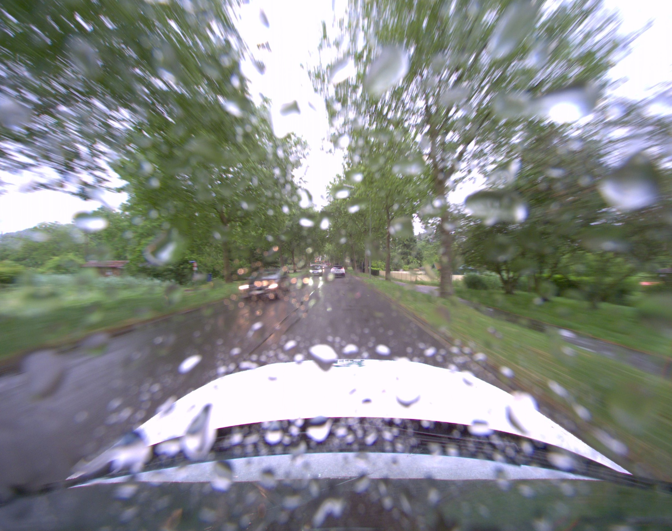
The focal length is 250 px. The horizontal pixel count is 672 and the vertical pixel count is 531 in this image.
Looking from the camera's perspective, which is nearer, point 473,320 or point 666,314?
point 473,320

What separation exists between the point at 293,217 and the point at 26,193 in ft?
96.6

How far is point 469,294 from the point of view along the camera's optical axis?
21769mm

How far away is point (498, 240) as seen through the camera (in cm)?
1705

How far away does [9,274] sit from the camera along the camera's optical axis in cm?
1936

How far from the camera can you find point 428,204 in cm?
1510

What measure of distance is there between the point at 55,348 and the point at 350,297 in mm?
9319

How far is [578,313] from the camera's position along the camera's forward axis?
44.1ft

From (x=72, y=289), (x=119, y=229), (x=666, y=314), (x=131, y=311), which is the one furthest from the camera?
(x=119, y=229)

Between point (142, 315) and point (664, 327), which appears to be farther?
point (664, 327)

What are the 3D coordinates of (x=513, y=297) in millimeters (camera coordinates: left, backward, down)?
(-13478, -19621, 2589)

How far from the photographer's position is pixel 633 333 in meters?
10.0

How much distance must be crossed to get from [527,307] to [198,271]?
111 feet

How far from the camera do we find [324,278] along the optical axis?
3026cm

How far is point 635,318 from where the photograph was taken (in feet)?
39.5

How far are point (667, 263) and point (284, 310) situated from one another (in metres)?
17.8

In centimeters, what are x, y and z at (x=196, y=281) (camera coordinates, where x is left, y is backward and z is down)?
(1862, -3245, 217)

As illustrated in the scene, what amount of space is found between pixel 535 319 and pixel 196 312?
1543 cm

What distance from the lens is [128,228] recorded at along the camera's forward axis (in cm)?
3200

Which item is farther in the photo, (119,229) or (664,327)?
(119,229)

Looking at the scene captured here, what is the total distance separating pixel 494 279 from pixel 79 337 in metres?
31.8

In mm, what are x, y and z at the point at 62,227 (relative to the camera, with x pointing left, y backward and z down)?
(57767, -52274, -7500)

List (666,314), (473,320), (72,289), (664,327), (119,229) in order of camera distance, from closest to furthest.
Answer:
(473,320) → (664,327) → (666,314) → (72,289) → (119,229)
